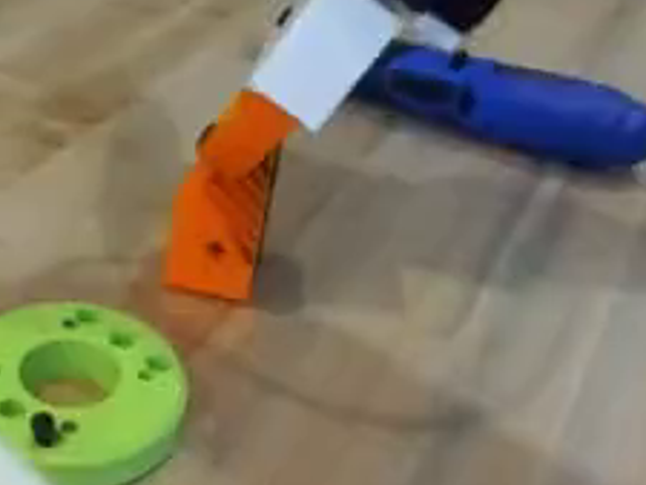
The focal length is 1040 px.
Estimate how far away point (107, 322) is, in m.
0.413
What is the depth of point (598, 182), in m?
0.589
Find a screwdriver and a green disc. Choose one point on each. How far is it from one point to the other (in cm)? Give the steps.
Screwdriver: at (569, 119), depth ≈ 57.6 cm
Green disc: at (64, 371), depth ≈ 40.7 cm
Offset across the image ≈ 28.8 cm
Depth offset = 57.6 - 40.7 = 16.9 cm
Distance = sqrt(offset across the image^2 + depth offset^2) = sqrt(28.8^2 + 16.9^2) = 33.4 cm
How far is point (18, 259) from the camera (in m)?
0.472
